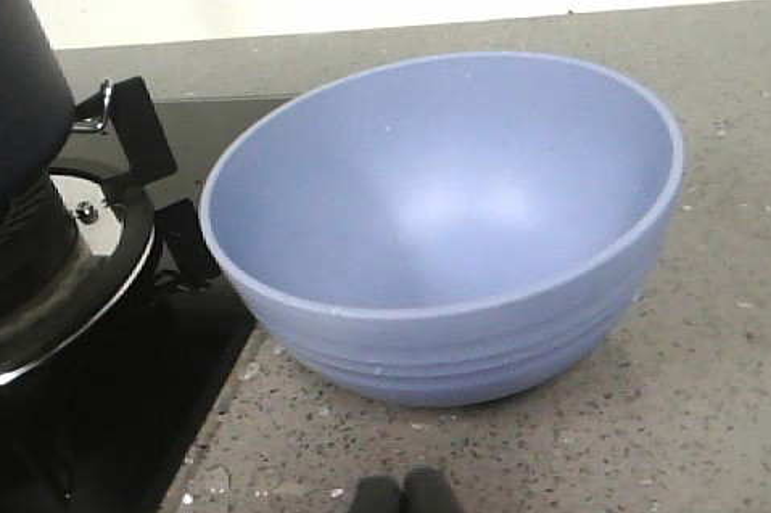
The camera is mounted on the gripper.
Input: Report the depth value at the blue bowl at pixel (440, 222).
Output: About 315 millimetres
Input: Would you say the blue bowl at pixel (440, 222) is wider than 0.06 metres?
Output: Yes
